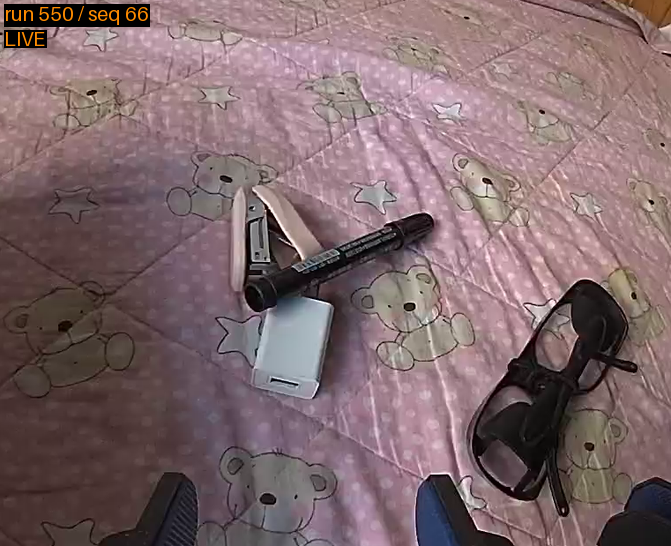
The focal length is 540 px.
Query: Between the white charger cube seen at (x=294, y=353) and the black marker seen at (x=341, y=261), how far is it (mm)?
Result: ~54 mm
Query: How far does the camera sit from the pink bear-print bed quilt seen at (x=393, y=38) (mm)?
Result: ~470 mm
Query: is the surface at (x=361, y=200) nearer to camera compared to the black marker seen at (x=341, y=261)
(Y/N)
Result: N
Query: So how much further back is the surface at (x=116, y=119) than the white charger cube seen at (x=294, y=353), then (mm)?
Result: ~91 mm
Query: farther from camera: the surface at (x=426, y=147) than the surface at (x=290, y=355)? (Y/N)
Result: Y
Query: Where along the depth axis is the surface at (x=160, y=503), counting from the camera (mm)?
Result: ~99 mm
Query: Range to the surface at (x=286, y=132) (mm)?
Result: ~358 mm
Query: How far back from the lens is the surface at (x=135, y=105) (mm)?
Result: ~344 mm
